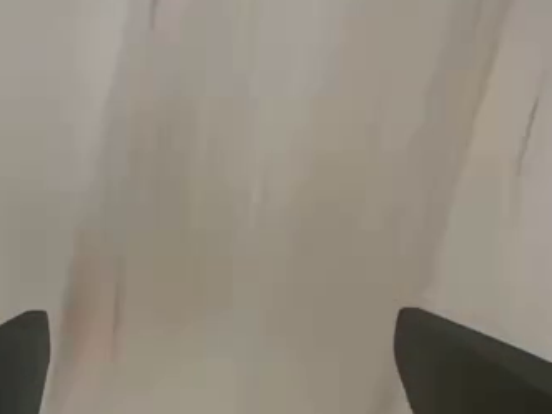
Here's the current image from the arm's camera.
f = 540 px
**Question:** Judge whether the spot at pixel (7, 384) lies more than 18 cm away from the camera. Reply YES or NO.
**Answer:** NO

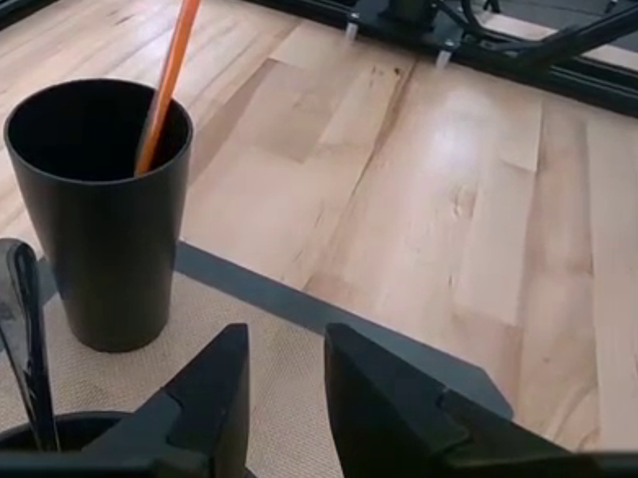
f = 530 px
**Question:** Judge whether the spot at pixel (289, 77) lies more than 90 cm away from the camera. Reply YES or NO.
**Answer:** NO

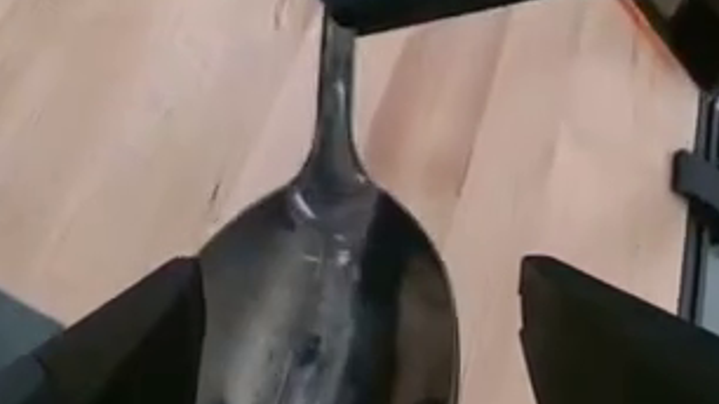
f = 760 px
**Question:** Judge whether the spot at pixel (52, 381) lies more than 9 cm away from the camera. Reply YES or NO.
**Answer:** NO

